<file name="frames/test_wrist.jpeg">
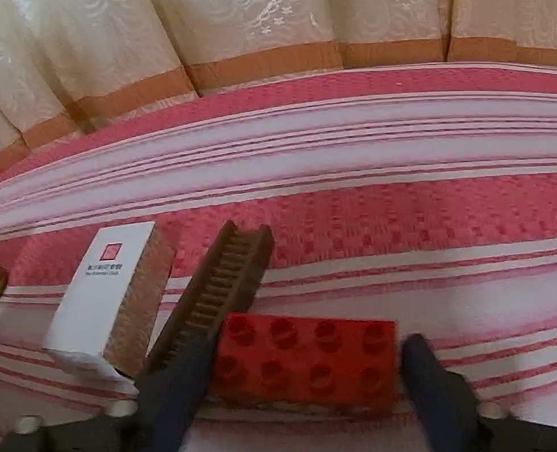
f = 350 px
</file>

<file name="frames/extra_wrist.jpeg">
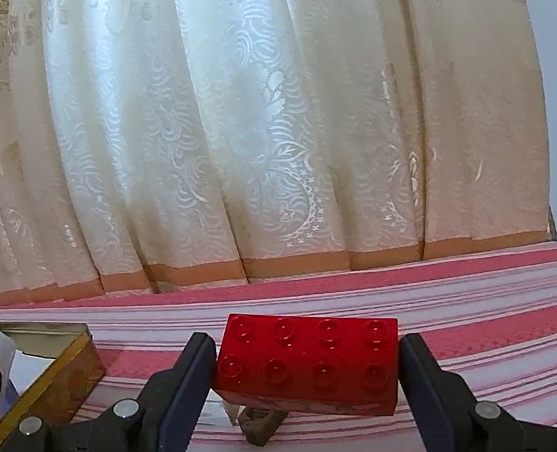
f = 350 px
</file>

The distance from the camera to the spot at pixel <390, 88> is 0.424m.
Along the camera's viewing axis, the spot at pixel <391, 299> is 0.390m out.
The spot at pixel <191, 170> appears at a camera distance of 0.463m.
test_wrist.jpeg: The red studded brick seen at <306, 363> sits 0.105m from the camera.
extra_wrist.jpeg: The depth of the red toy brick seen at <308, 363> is 0.104m.
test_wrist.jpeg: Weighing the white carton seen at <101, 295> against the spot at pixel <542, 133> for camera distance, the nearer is the white carton seen at <101, 295>.
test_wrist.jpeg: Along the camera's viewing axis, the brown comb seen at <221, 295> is 0.144m out.
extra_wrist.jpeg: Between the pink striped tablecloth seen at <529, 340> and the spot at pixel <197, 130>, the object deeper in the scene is the spot at pixel <197, 130>.
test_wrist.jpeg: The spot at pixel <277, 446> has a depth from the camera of 0.106m.
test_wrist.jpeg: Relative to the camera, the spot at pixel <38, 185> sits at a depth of 0.310m.
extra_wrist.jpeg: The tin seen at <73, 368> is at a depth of 0.261m.
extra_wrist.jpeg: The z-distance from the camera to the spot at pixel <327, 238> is 0.492m.
